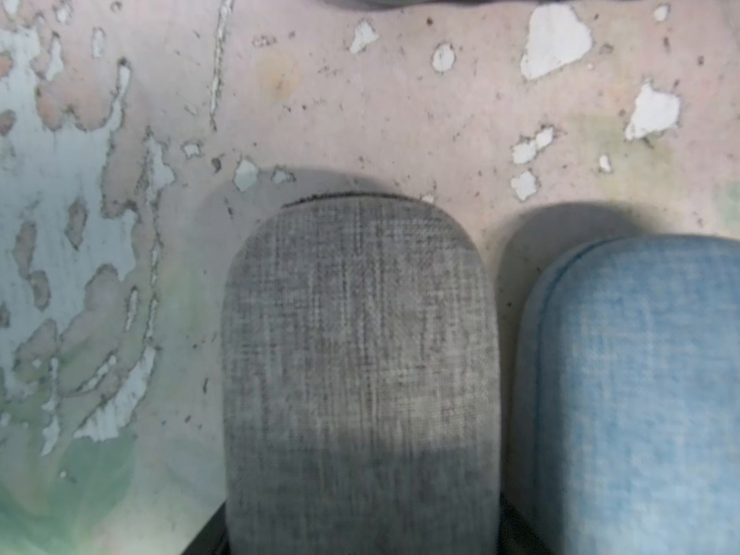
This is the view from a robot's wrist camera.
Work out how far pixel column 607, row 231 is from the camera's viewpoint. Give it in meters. The estimated depth of pixel column 607, row 231 from the camera is 0.092 m.
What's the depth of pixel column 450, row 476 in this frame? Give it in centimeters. Along the camera's viewing axis, pixel column 450, row 476 is 6.0 cm out.
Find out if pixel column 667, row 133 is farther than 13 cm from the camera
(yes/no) No.
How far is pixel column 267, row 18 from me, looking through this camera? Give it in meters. The distance from the camera to pixel column 267, row 18 is 0.087 m.
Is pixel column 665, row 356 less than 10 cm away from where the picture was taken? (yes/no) Yes.
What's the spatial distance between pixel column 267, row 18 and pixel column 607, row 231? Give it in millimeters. The direct distance between pixel column 267, row 18 and pixel column 607, row 231 works out to 110 mm.
